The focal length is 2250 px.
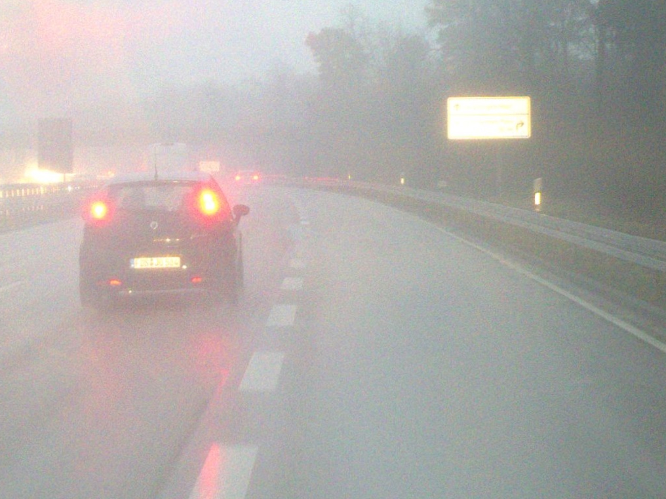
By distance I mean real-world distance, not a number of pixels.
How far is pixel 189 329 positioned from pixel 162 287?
1.61 feet

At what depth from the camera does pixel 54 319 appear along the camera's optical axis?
2231cm

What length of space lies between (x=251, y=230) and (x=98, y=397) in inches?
88.0

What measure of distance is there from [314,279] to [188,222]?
1.40 meters

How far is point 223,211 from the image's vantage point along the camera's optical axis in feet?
73.8

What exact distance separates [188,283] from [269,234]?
0.94 meters

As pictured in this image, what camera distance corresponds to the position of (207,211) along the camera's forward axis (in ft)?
73.8

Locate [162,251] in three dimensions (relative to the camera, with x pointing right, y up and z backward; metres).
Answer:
(-1.70, -0.02, -22.37)

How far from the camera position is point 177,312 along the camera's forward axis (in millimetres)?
22344

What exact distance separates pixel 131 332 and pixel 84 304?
577mm

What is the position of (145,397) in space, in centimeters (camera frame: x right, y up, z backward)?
(-187, -146, -2237)

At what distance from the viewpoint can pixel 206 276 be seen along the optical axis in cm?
2243

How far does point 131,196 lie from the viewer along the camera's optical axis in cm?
2234

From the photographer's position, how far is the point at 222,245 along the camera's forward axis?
2245 cm

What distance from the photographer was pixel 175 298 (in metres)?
22.4

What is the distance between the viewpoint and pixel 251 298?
22.4 m

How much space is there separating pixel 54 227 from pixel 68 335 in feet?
3.57

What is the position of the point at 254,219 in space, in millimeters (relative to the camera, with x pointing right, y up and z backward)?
(-794, 305, -22514)
